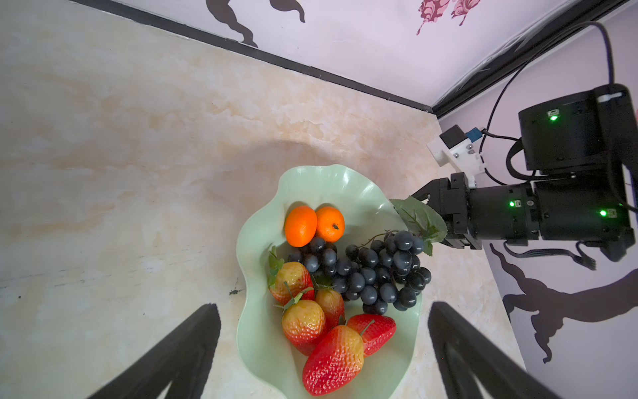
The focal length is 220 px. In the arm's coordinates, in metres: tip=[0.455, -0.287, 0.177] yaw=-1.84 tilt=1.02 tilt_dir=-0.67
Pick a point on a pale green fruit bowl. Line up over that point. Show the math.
Pale green fruit bowl: at (313, 186)
Spot straight below the gripper: (251, 311)
Error right in the picture ≈ 0.060 m
Error up in the picture ≈ 0.119 m
Picture right, in the arm's axes = (cos(yaw), sin(yaw)) = (cos(-1.84), sin(-1.84)) = (-0.266, -0.964)
Picture up, in the arm's axes = (-sin(yaw), cos(yaw)) = (0.964, -0.266)
Move = error right × picture right + error up × picture up = 0.060 × (-0.266, -0.964) + 0.119 × (0.964, -0.266) = (0.099, -0.089) m
New position = tip + move = (0.455, -0.287) + (0.099, -0.089) = (0.554, -0.376) m
Distance to move = √(0.099² + (-0.089)²) = 0.133 m
Lined up before the move (within 0.02 m)? 0.133 ≥ 0.02, so no
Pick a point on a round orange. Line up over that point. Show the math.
Round orange: at (331, 223)
Spot straight below the gripper: (251, 311)
Error right in the picture ≈ 0.084 m
Error up in the picture ≈ 0.081 m
Picture right, in the arm's axes = (cos(yaw), sin(yaw)) = (cos(-1.84), sin(-1.84)) = (-0.266, -0.964)
Picture up, in the arm's axes = (-sin(yaw), cos(yaw)) = (0.964, -0.266)
Move = error right × picture right + error up × picture up = 0.084 × (-0.266, -0.964) + 0.081 × (0.964, -0.266) = (0.056, -0.103) m
New position = tip + move = (0.455, -0.287) + (0.056, -0.103) = (0.511, -0.390) m
Distance to move = √(0.056² + (-0.103)²) = 0.117 m
Lined up before the move (within 0.02 m)? 0.117 ≥ 0.02, so no
